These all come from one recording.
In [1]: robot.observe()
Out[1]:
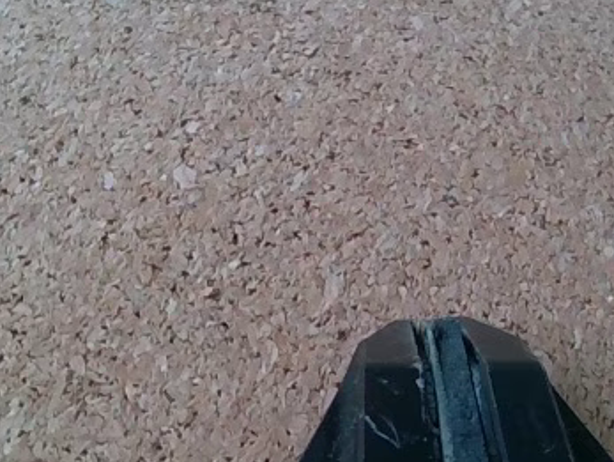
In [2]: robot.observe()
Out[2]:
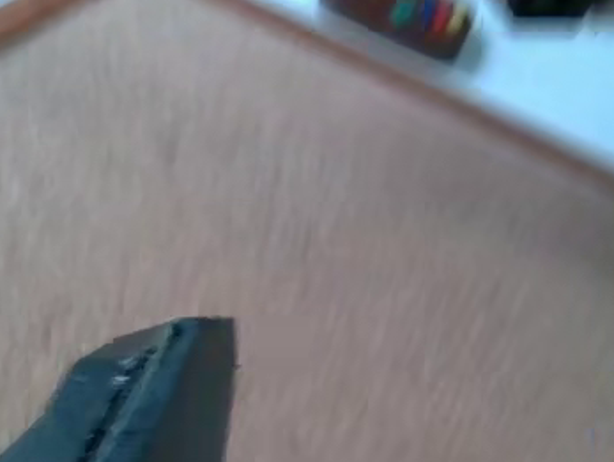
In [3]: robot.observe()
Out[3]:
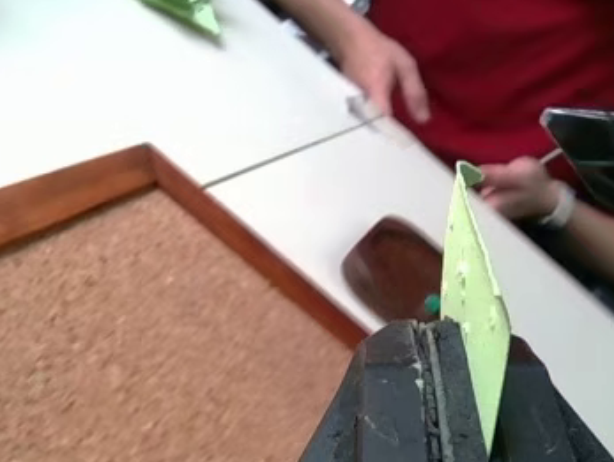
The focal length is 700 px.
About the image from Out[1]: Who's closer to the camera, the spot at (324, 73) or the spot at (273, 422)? the spot at (273, 422)
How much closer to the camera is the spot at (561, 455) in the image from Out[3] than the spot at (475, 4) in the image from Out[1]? 7.9 cm
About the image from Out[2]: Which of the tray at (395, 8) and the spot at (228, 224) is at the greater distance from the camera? the tray at (395, 8)
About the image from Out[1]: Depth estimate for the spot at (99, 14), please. 14.0 cm
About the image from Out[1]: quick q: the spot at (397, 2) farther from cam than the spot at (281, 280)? yes
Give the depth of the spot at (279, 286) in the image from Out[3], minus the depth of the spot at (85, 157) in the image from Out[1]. 14.6 cm
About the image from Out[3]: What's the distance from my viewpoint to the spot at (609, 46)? 73.7 cm
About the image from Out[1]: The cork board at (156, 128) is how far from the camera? 12.5 cm
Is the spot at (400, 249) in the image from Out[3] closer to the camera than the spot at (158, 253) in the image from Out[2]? no
